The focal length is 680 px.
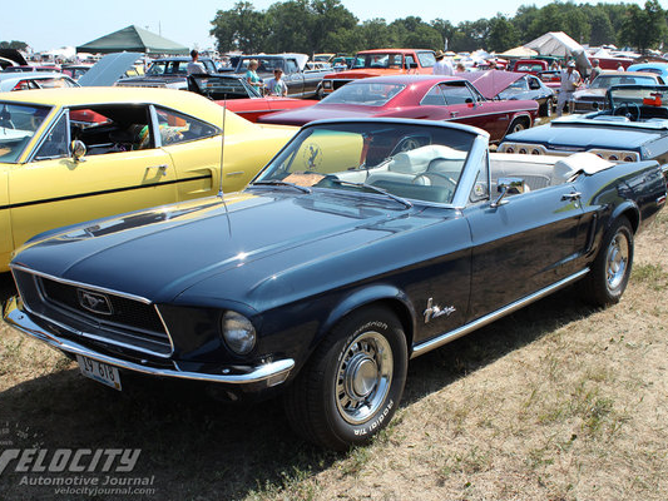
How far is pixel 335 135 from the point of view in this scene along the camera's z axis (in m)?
4.39

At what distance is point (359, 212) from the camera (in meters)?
3.56

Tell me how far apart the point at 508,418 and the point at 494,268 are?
80 centimetres

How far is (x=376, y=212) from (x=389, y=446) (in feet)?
3.90

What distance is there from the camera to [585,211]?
4456 millimetres

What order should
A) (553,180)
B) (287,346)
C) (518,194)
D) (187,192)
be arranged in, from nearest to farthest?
(287,346)
(518,194)
(553,180)
(187,192)

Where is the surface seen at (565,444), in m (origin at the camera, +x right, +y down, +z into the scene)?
(1.11, 0.93, 3.25)

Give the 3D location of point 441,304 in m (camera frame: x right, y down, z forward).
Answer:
(0.54, 0.28, 3.42)

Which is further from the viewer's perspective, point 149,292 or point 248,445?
point 248,445

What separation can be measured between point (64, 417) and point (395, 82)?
727cm

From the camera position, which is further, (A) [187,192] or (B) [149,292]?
(A) [187,192]

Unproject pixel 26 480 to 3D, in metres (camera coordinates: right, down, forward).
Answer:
(-1.35, 1.01, 2.97)

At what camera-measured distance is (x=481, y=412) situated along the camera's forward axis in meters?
3.53

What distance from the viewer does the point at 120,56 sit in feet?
32.6

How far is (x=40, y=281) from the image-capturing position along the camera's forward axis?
3.21 meters

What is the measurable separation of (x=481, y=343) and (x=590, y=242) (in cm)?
102

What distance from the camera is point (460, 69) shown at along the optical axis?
1680 cm

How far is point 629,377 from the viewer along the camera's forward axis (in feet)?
13.0

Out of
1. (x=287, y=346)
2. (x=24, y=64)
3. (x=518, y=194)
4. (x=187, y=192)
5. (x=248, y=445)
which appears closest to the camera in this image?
(x=287, y=346)

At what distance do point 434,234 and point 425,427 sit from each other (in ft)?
3.17

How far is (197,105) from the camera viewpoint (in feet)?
20.5

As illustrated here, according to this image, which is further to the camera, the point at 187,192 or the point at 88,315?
the point at 187,192

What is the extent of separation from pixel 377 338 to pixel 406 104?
6.56 metres
